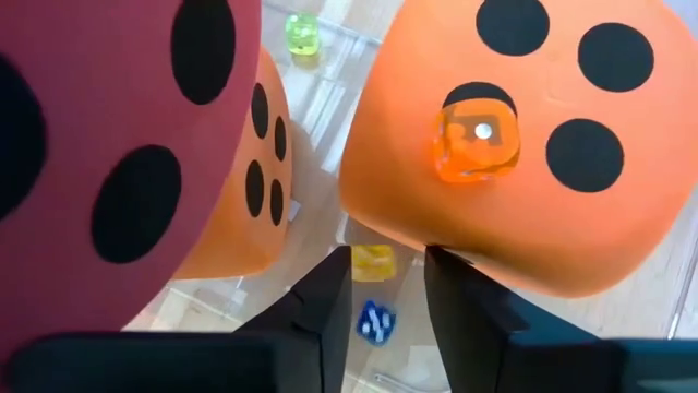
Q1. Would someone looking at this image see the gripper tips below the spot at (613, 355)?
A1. No.

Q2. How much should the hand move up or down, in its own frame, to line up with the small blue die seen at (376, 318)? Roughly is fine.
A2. In the tool frame, the vertical correction needed to align with the small blue die seen at (376, 318) is 0.06 m down.

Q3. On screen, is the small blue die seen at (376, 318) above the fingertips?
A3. No.

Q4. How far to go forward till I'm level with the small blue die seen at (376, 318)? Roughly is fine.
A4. Moving straight along its axis, the tool tip reaches the level of the small blue die seen at (376, 318) after 0.05 m.

